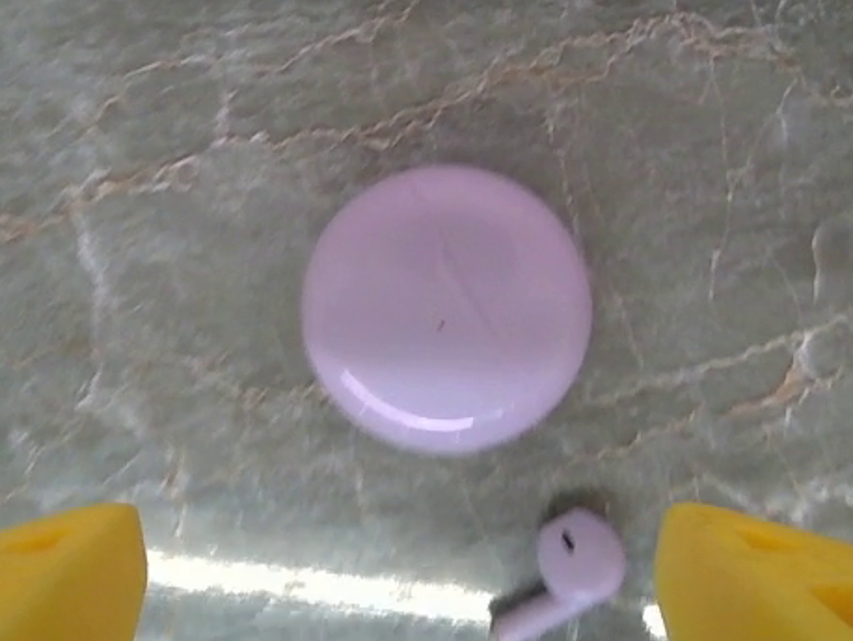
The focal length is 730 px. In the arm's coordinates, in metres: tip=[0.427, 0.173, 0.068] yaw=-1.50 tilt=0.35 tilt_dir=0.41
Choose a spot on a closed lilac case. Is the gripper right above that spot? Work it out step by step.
Closed lilac case: pixel (446, 306)
Where the gripper would land: (420, 446)
Error right in the picture: about 0.004 m
Error up in the picture: about 0.025 m
Picture right, in the arm's axes = (cos(yaw), sin(yaw)) = (cos(-1.50), sin(-1.50)) = (0.071, -0.997)
Picture up, in the arm's axes = (-sin(yaw), cos(yaw)) = (0.997, 0.071)
Move = error right * picture right + error up * picture up = 0.004 * (0.071, -0.997) + 0.025 * (0.997, 0.071) = (0.025, -0.002) m
Goal = tip + move = (0.427, 0.173) + (0.025, -0.002) = (0.452, 0.171) m
Length of the move = sqrt(0.025^2 + (-0.002)^2) = 0.025 m
Lined up (within 0.02 m)? 0.025 >= 0.02, so no
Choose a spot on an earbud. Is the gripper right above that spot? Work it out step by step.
Earbud: pixel (563, 572)
Where the gripper would land: (420, 446)
Error right in the picture: about 0.025 m
Error up in the picture: about -0.027 m
Picture right, in the arm's axes = (cos(yaw), sin(yaw)) = (cos(-1.50), sin(-1.50)) = (0.071, -0.997)
Picture up, in the arm's axes = (-sin(yaw), cos(yaw)) = (0.997, 0.071)
Move = error right * picture right + error up * picture up = 0.025 * (0.071, -0.997) + (-0.027) * (0.997, 0.071) = (-0.025, -0.027) m
Goal = tip + move = (0.427, 0.173) + (-0.025, -0.027) = (0.402, 0.146) m
Length of the move = sqrt((-0.025)^2 + (-0.027)^2) = 0.037 m
Lined up (within 0.02 m)? 0.037 >= 0.02, so no
